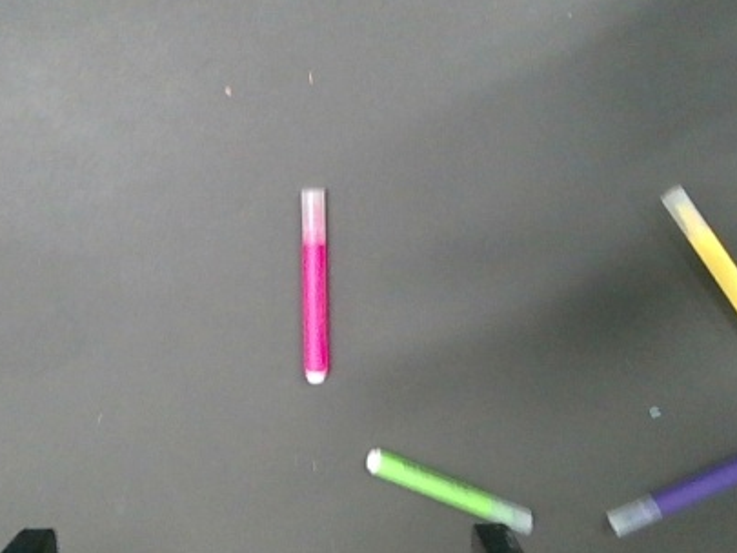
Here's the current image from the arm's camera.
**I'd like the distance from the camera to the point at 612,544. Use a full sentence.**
From the viewpoint of this photo, the point at 612,544 is 0.550 m away.

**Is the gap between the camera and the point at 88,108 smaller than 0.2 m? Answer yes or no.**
No.

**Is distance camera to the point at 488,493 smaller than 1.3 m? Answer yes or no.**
Yes.

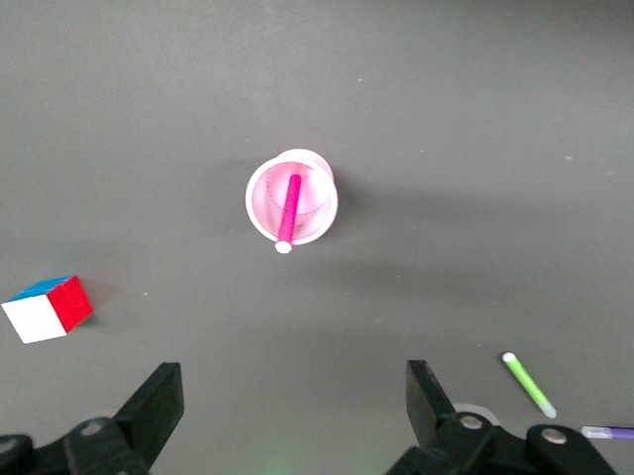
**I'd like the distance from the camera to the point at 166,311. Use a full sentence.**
From the viewpoint of this photo, the point at 166,311 is 0.539 m away.

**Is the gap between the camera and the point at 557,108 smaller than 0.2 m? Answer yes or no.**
No.

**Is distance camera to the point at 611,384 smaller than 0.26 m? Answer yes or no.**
No.

